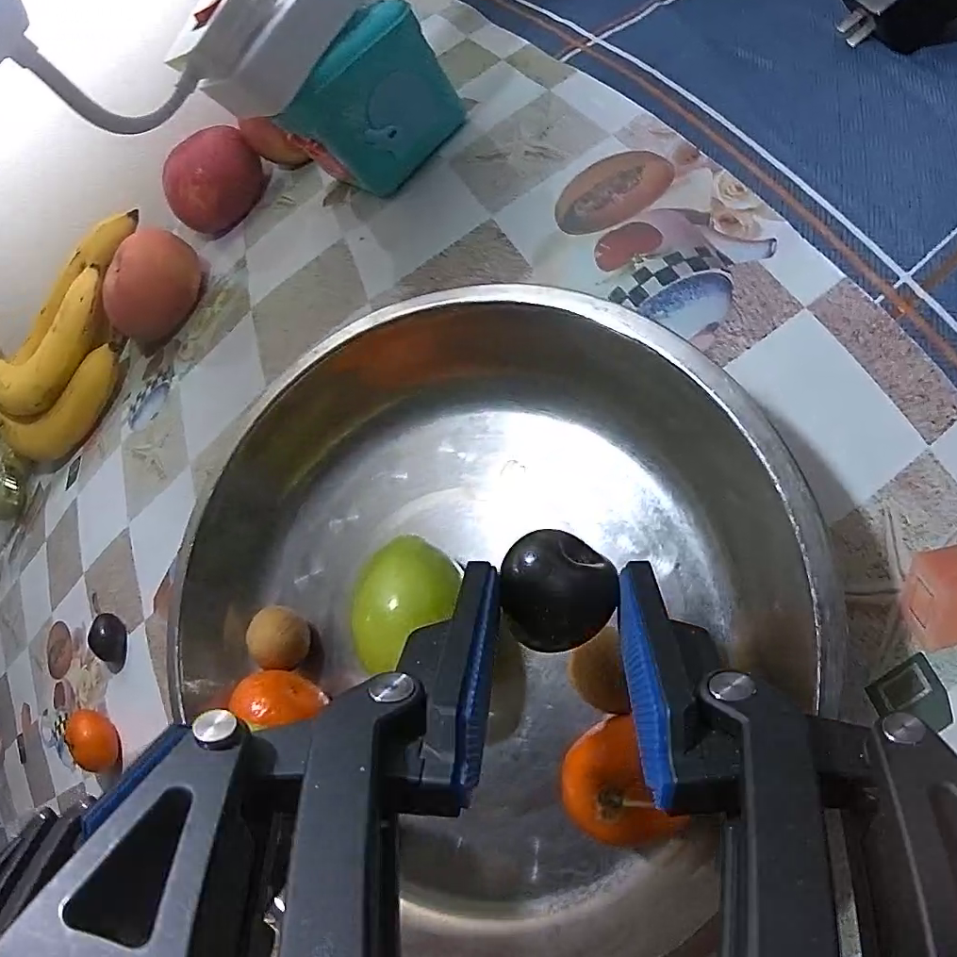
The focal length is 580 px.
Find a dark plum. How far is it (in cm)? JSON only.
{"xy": [559, 601], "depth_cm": 11.7}
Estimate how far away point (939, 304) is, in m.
0.161
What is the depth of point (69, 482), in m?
0.318
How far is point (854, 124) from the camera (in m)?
0.197
